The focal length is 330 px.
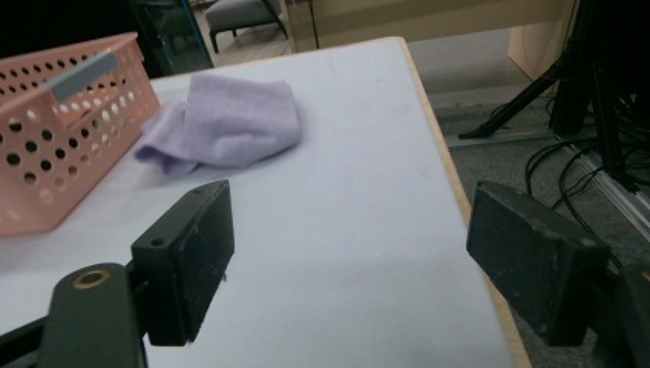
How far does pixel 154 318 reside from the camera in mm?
69

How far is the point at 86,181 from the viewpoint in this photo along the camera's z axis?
0.26m

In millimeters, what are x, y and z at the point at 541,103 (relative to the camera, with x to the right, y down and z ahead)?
(955, -352, 1453)

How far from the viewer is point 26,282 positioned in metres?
0.20

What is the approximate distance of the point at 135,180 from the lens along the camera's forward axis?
269mm

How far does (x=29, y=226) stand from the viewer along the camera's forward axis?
22.9 cm

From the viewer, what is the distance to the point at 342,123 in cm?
27.7

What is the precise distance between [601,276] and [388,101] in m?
0.24

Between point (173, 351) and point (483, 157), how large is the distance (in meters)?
1.35

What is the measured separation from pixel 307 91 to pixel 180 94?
0.18m

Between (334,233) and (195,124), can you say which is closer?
(334,233)

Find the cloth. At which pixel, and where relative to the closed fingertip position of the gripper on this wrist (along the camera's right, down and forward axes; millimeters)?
(232, 124), offset (-77, -50, 136)

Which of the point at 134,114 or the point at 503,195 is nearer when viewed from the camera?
the point at 503,195

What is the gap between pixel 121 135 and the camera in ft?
1.01

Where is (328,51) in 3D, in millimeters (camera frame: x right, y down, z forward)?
(6, -173, 436)

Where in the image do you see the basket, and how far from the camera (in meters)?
(54, 129), 0.236 meters

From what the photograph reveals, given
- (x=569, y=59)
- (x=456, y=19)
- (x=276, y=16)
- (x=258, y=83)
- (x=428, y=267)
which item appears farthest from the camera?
(x=276, y=16)

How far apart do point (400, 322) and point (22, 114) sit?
26.0 centimetres

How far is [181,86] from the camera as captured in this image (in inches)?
17.47
